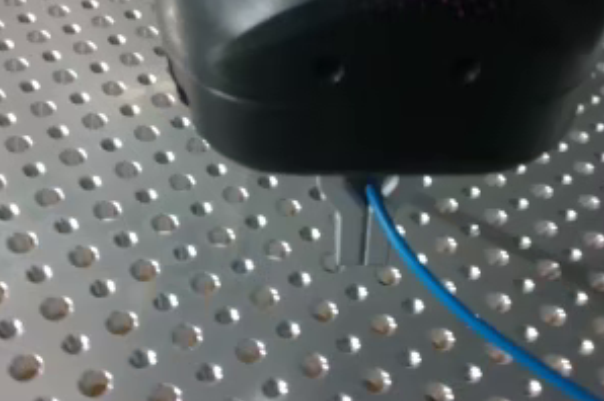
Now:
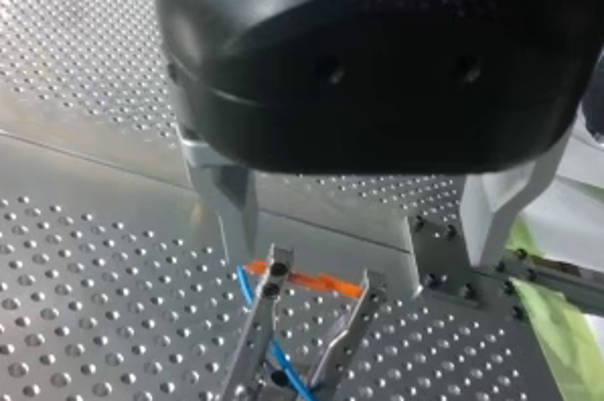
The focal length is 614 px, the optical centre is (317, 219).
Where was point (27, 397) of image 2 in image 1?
out of view
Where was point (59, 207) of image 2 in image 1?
out of view
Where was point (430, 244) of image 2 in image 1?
out of view
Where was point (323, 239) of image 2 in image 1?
out of view
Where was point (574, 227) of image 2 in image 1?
out of view
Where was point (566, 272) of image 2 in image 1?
out of view
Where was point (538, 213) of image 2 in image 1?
out of view
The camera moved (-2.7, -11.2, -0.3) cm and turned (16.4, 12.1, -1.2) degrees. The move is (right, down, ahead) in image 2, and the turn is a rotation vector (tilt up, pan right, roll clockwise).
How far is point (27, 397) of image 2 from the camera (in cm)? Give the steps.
Match in image 1: out of view, so can't triangulate
Estimated depth ≈ 28.7 cm
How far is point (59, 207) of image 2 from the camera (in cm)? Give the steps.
Match in image 1: out of view, so can't triangulate
Estimated depth ≈ 40.3 cm
